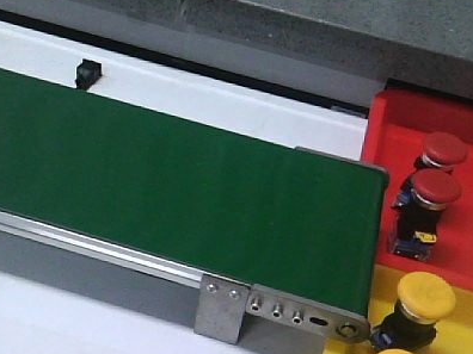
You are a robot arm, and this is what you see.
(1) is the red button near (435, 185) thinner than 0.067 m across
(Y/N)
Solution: Y
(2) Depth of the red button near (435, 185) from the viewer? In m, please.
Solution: Approximately 0.459 m.
